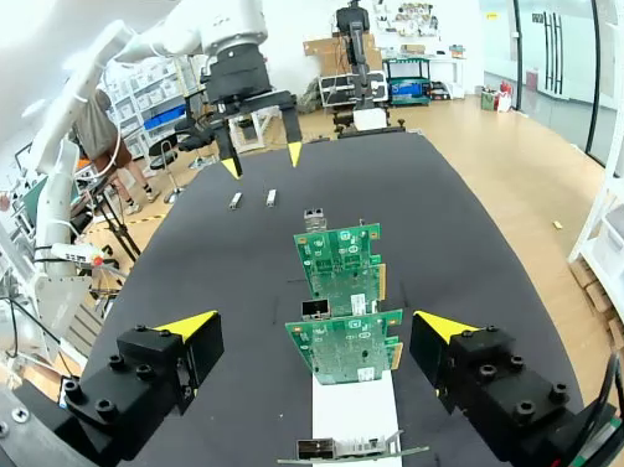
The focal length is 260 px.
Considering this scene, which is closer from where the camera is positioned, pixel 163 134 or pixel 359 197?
pixel 359 197

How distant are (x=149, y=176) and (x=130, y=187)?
338mm

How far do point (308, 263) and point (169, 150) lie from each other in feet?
8.522

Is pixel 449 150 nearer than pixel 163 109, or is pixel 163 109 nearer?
pixel 449 150

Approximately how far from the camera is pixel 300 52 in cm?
296.7

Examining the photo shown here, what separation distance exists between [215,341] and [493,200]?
1839mm

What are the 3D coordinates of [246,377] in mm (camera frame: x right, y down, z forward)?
(-75, 162, 256)

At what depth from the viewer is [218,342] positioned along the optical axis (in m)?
0.100

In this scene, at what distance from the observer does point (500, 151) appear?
1867 mm

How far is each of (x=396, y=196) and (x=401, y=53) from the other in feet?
12.321

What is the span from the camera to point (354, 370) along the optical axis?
0.184m

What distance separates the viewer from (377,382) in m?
0.221

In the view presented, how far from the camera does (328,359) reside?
167mm

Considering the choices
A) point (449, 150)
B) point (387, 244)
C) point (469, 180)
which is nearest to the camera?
point (387, 244)

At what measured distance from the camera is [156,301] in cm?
37.0

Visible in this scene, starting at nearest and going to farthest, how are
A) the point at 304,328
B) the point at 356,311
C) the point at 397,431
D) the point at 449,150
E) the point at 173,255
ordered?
the point at 304,328 < the point at 397,431 < the point at 356,311 < the point at 173,255 < the point at 449,150

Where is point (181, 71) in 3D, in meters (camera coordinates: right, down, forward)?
(-1.911, -2.298, 2.889)

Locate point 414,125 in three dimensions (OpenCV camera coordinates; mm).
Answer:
(1137, -1202, 2585)

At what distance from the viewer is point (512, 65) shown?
237.0 centimetres

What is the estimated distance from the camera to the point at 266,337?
0.967ft

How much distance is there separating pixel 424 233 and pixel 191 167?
320.1cm

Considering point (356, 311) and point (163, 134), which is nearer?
point (356, 311)

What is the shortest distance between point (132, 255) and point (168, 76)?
124.26 inches
